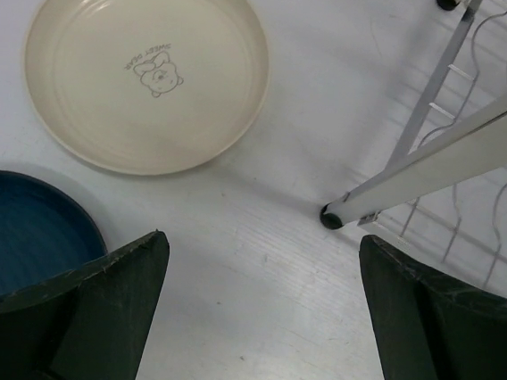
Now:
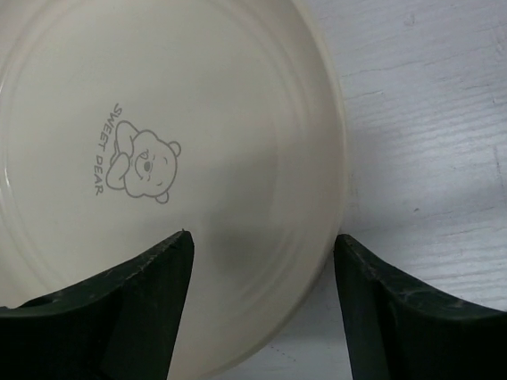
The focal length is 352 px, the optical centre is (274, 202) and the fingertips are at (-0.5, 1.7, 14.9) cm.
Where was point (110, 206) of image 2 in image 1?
[126, 79]
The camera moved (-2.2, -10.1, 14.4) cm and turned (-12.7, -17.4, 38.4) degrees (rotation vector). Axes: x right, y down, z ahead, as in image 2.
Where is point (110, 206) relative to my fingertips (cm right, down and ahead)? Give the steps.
In image 1: (126, 79)
Lens distortion: small
Without the rotation = (126, 79) rotated by (12.7, 17.4, -38.4) degrees = (162, 93)
Parallax in y = 93 - 206 = -113 px
Pixels from centre = 93 - 202 = -109 px
Depth = (focal length × move down - pixels from centre × move ahead) / parallax = (352 × (-10.1) - (-109) × 14.4) / (-113) = (-3555.2 - (-1569.6)) / (-113) = -1985.6 / (-113) = 17.6 cm
Right of the camera = (x - centre x) × depth / focal length = (110 - 274) × 17.6 / 352 = -8.2 cm
Down from the camera = (y - centre y) × depth / focal length = (206 - 202) × 17.6 / 352 = 0.2 cm
Offset = (right, down, depth) - fingertips = (-8.2, 0.2, 17.6) - (-0.5, 1.7, 14.9) = (-7.7, -1.5, 2.7) cm
Between the fingers? no
